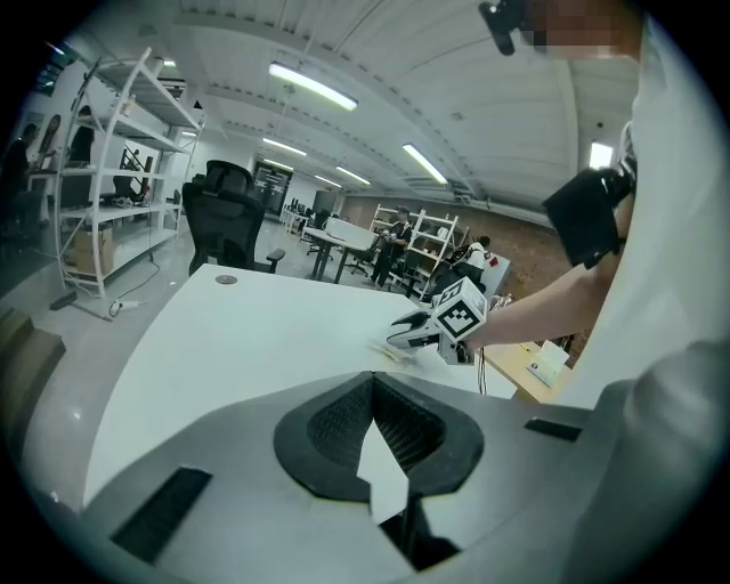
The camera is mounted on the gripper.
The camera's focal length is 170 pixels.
Report the depth value at the surface at (439, 311). Answer: That's 0.27m.
Tell me if the surface at (521, 237) is beyond 7m from the camera. (Y/N) Answer: N.
How far apart, point to point, are the surface at (219, 364) and the surface at (521, 237)? Answer: ~4.27m
Work out how far the surface at (486, 208) is from the camera's viewpoint. Answer: 3.12m, roughly.
